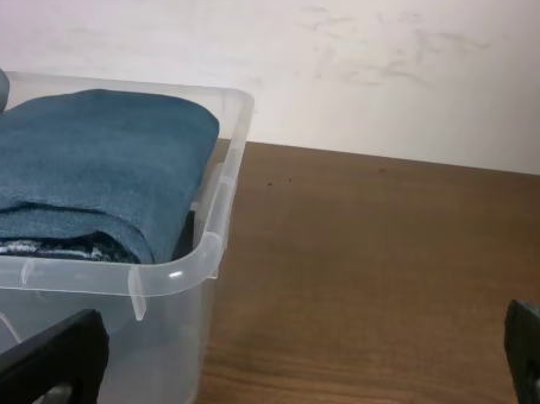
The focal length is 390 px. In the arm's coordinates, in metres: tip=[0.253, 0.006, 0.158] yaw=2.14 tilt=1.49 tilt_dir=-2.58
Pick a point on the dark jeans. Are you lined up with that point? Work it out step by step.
Dark jeans: at (80, 155)
Spot straight below the gripper: below the picture
Error right in the picture ≈ -0.137 m
Error up in the picture ≈ 0.166 m
Picture right, in the arm's axes = (cos(yaw), sin(yaw)) = (cos(2.14), sin(2.14)) = (-0.539, 0.842)
Picture up, in the arm's axes = (-sin(yaw), cos(yaw)) = (-0.842, -0.539)
Move = error right * picture right + error up * picture up = -0.137 * (-0.539, 0.842) + 0.166 * (-0.842, -0.539) = (-0.066, -0.205) m
Goal = tip + move = (0.253, 0.006) + (-0.066, -0.205) = (0.187, -0.199) m
Distance to move = sqrt((-0.066)^2 + (-0.205)^2) = 0.215 m
Lined up (within 0.02 m)? 0.215 >= 0.02, so no
